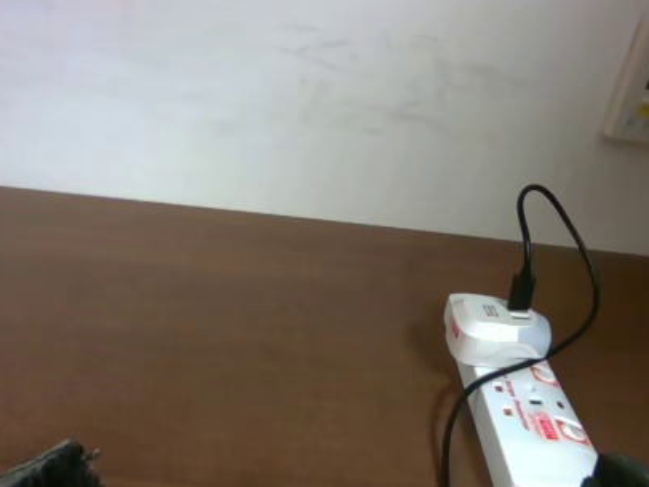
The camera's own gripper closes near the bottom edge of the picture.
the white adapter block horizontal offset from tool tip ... 10 centimetres to the right
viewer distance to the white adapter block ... 36 centimetres
